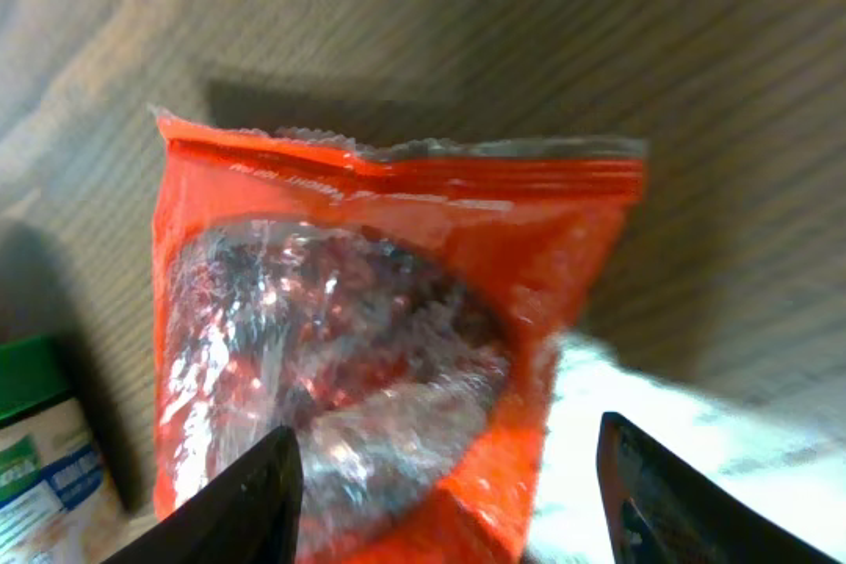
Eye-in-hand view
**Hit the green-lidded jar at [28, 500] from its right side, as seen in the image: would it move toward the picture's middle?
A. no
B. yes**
A.

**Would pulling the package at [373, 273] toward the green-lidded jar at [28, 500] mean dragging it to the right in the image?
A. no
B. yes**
A.

